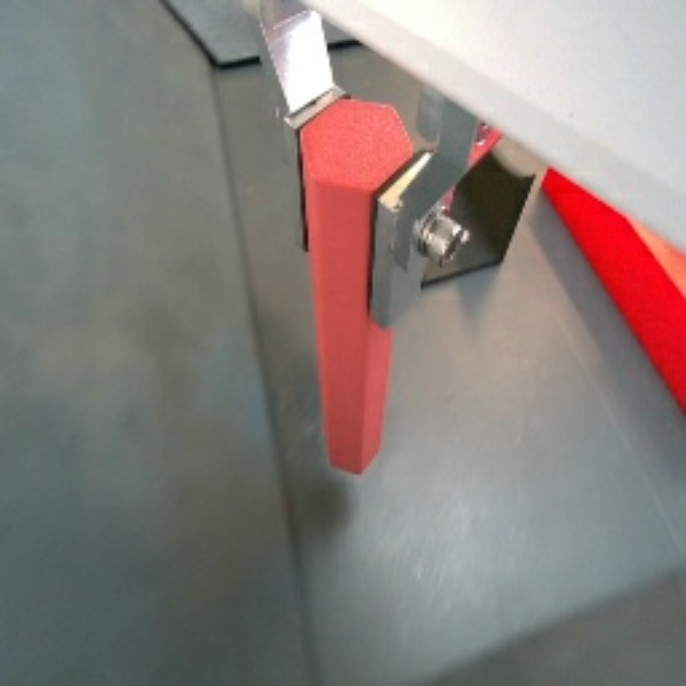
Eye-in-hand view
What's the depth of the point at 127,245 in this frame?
27.3 cm
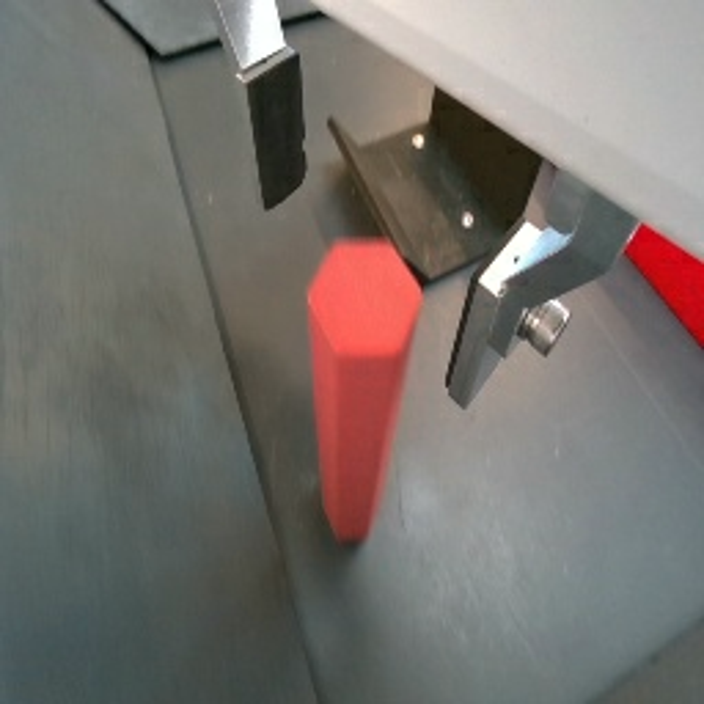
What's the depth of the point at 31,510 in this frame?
16.0 cm
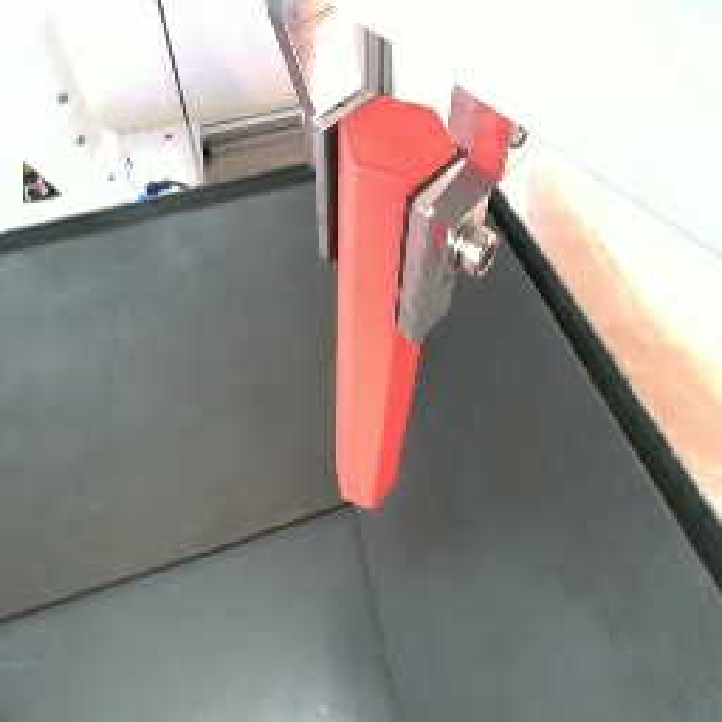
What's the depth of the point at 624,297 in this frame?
48.7 cm
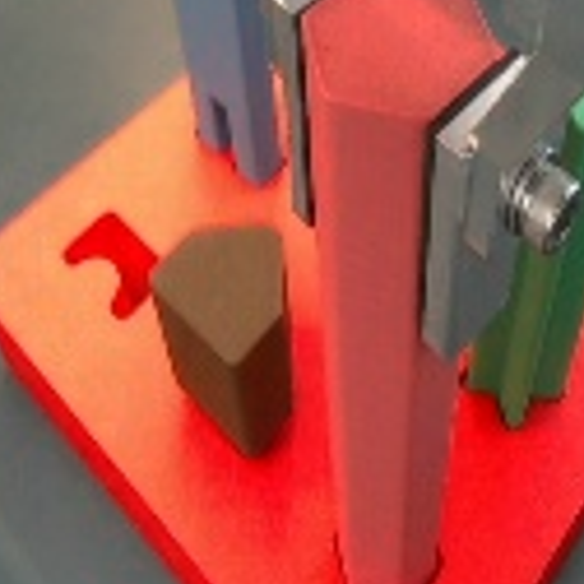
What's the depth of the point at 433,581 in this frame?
22.0 cm
